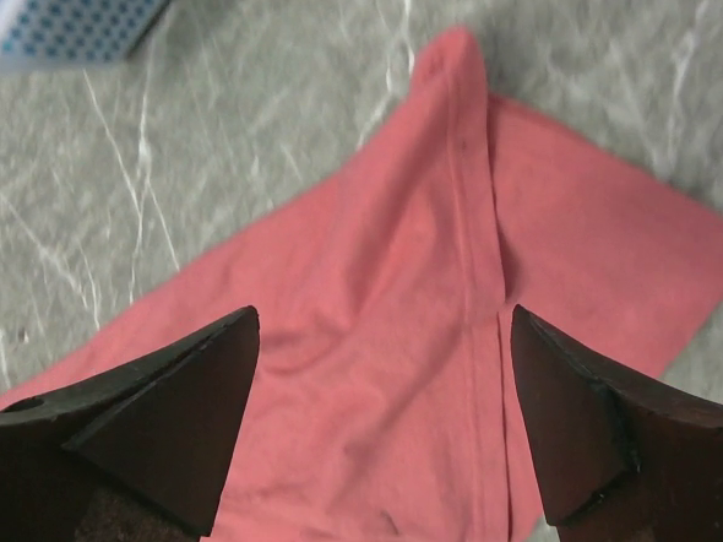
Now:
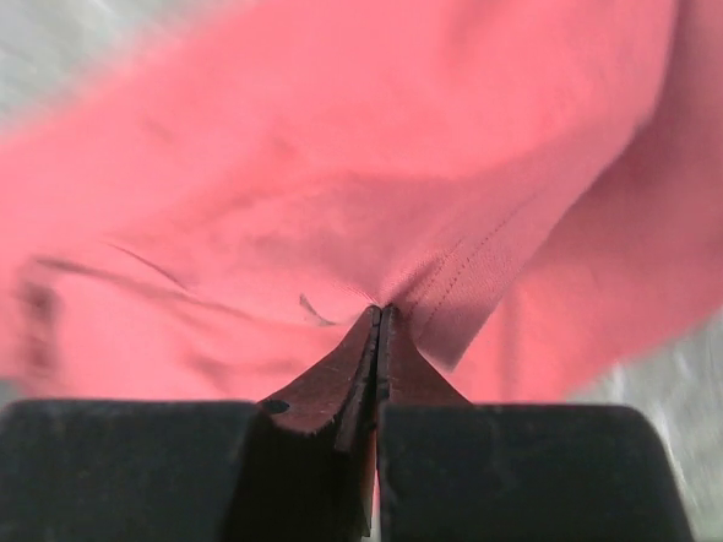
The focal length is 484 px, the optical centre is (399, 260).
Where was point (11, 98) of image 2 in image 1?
[19, 367]
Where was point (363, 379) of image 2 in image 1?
on the gripper
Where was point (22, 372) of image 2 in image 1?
out of view
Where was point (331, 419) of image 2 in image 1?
on the gripper
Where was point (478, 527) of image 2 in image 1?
on the gripper
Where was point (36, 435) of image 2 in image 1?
on the gripper
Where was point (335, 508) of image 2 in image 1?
on the gripper
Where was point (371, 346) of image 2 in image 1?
on the gripper
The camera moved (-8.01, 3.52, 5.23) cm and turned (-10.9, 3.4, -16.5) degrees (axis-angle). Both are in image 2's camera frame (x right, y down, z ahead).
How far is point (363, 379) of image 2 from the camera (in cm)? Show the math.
In image 1: it moves with the camera, so can't triangulate
Depth: about 9.0 cm
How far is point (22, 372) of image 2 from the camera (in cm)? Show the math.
In image 1: out of view, so can't triangulate
Depth: about 40.1 cm
